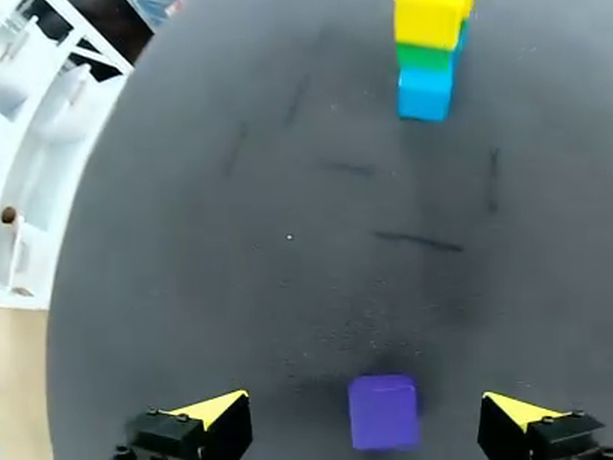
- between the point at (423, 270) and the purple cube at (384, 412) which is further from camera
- Between the purple cube at (384, 412) and the point at (423, 270), the one that lies farther from the camera is the point at (423, 270).
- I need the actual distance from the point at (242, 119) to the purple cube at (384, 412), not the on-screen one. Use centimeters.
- A straight line from the point at (242, 119) to the purple cube at (384, 412) would be 20.3 cm long.
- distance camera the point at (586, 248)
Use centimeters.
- In this image, the depth of the point at (586, 248) is roughly 13.6 cm.
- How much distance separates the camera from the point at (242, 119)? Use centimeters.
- From the viewpoint of this photo, the point at (242, 119) is 21.7 cm away.
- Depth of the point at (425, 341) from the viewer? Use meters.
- Looking through the camera, the point at (425, 341) is about 0.148 m away.
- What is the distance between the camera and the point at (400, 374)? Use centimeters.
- Seen from the camera, the point at (400, 374) lies at a depth of 14.6 cm.
